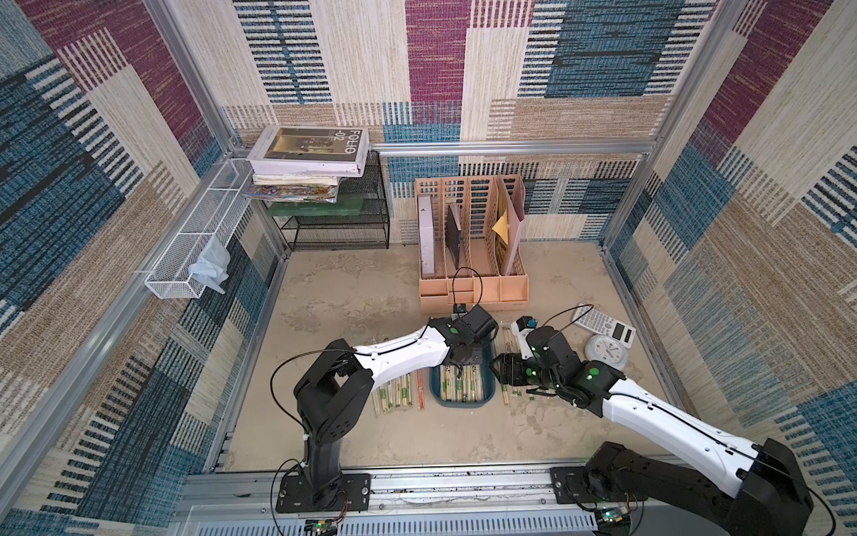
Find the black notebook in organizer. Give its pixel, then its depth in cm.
(454, 241), 108.5 cm
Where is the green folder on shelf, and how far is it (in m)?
(341, 207), 0.964 m
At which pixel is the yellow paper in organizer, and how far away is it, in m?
(501, 227), 0.913 m
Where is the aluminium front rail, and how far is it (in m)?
(490, 490), 0.766 m
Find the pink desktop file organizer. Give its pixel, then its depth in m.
(469, 253), 1.191 m
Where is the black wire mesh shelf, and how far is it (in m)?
(370, 230), 1.221 m
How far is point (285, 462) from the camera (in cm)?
72.1
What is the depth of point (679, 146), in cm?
90.6
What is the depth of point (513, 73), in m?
0.825
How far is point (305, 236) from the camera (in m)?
1.222
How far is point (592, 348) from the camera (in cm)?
94.3
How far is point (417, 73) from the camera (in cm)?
82.0
